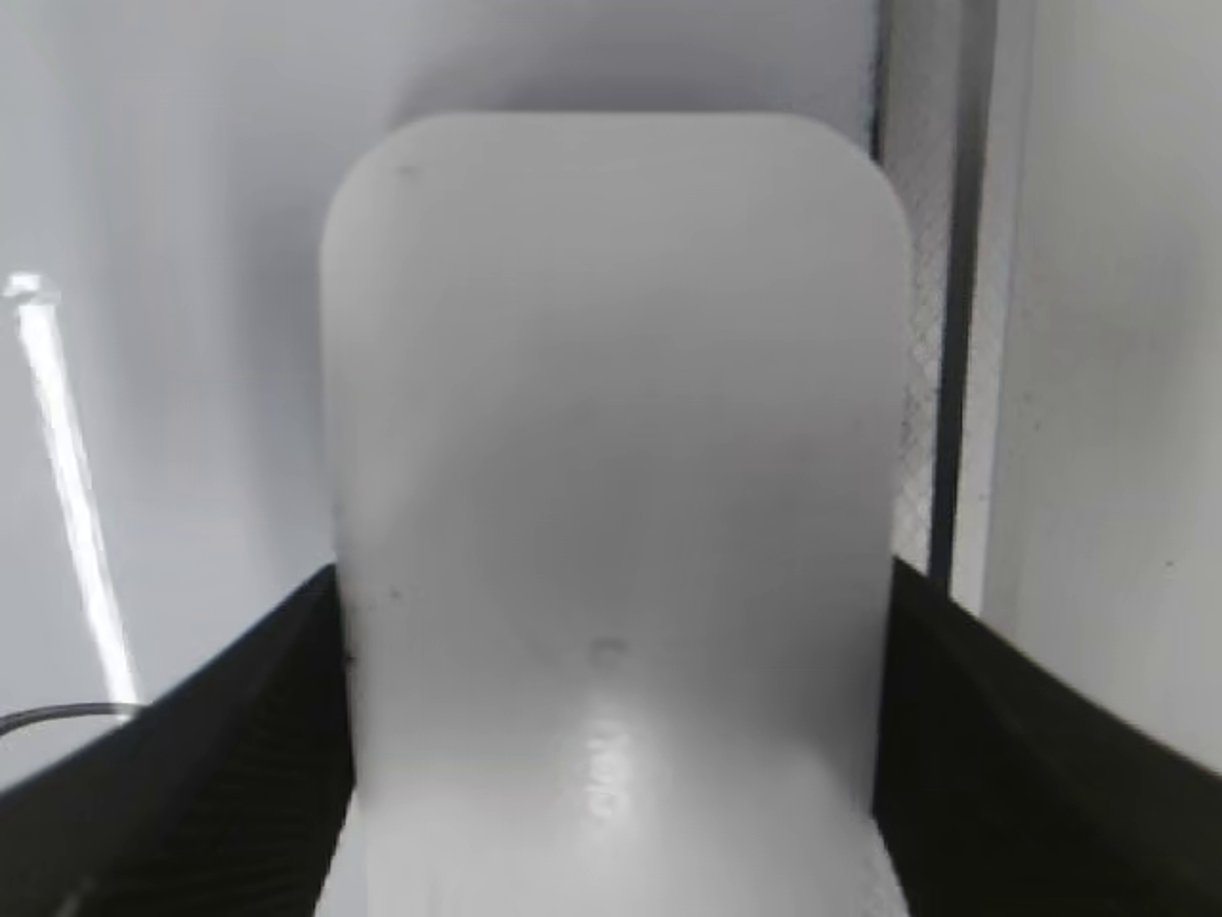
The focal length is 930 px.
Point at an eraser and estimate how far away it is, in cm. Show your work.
Position in the image: (611, 419)
Edge pixels: (337, 514), (890, 514)
Size in pixels = 890 - 337 = 553 px
True size ≈ 5.7 cm
Distance from the camera = focal length · true size / size in pixels = 930 · 5.7 / 553 = 9.6 cm
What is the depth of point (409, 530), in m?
0.097
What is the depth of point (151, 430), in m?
0.123
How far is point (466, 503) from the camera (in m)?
0.096
